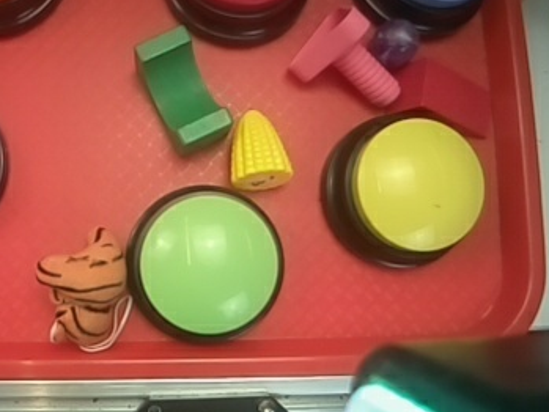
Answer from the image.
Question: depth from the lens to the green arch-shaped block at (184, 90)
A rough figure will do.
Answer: 29 cm

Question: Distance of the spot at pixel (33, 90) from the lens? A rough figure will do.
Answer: 29 cm

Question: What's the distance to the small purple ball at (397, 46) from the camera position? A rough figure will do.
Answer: 31 cm

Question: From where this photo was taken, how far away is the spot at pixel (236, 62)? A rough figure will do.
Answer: 31 cm

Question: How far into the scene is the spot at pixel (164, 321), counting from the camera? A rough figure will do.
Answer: 26 cm

